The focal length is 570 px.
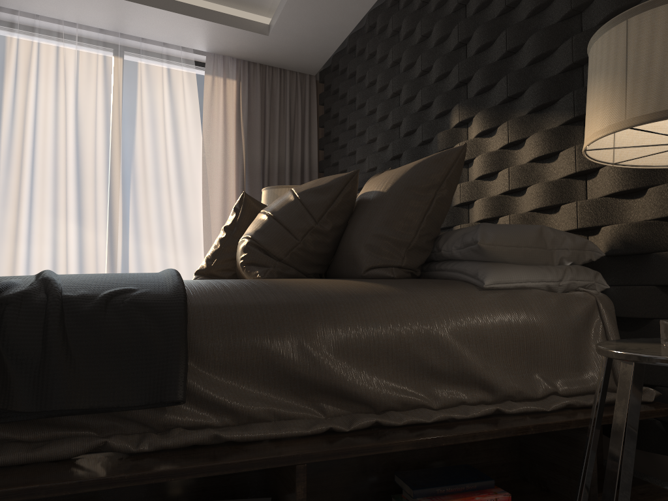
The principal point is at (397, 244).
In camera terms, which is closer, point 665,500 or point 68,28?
point 665,500

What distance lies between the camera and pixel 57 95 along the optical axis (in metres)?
4.03

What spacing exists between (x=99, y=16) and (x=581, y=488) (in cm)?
424

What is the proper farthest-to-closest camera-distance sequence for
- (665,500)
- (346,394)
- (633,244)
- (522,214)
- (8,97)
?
(8,97) → (522,214) → (633,244) → (665,500) → (346,394)

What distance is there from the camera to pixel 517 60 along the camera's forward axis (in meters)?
2.43

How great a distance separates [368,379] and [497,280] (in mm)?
522

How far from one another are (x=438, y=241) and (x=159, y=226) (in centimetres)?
304

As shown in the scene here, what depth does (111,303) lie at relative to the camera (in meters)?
1.22

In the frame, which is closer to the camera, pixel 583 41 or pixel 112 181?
pixel 583 41

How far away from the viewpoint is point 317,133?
206 inches

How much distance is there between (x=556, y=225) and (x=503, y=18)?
3.26ft

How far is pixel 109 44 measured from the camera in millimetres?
4248

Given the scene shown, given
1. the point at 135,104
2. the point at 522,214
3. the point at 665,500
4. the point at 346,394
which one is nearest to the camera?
the point at 346,394

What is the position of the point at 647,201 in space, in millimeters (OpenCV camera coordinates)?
(771, -134, 1767)

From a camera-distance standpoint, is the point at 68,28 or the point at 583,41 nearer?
the point at 583,41

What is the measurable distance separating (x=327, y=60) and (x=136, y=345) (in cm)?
402

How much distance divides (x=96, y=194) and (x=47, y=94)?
29.4 inches

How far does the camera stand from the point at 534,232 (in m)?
1.84

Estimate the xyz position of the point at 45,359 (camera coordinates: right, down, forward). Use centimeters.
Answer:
(-68, 22, 110)

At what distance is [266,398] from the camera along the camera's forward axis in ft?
4.31

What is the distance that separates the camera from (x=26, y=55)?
3940 mm

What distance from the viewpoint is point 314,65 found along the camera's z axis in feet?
16.1

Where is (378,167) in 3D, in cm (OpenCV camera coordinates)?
(-12, -50, 371)
